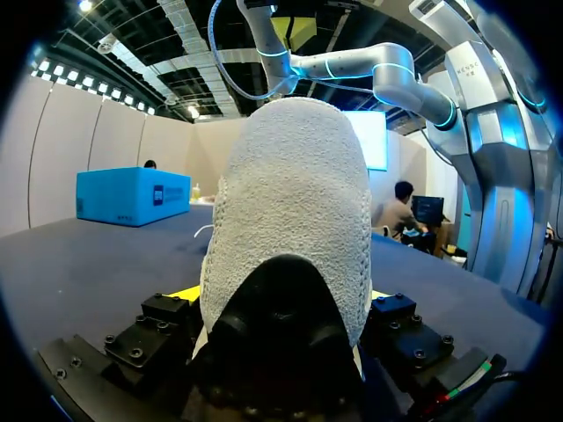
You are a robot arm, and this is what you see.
How far do you reckon pixel (140, 147) is from pixel (217, 93)?
a. 8.4 metres b. 4.1 metres
-> b
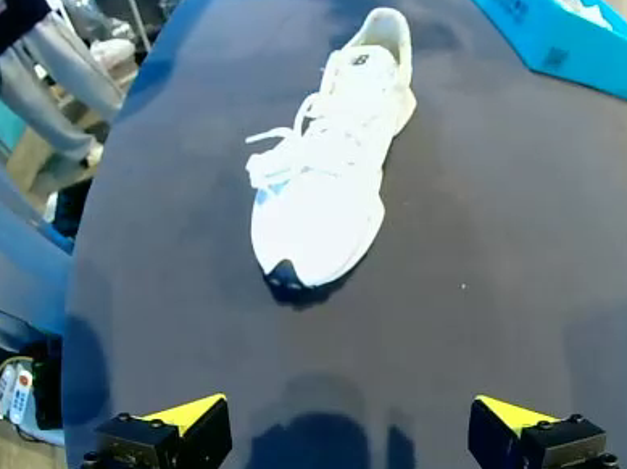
How far do you reckon pixel (529, 23) is from pixel (479, 360)?
a. 0.5 metres b. 0.9 metres c. 0.3 metres d. 0.2 metres
-> a
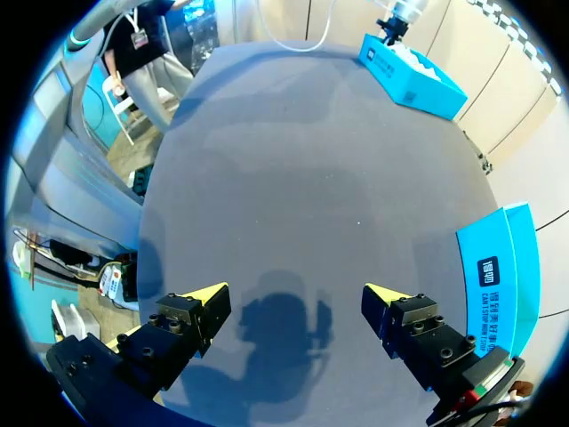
How far do you reckon pixel (205, 363) is from pixel (291, 269)?
a. 0.2 metres b. 0.1 metres
-> a
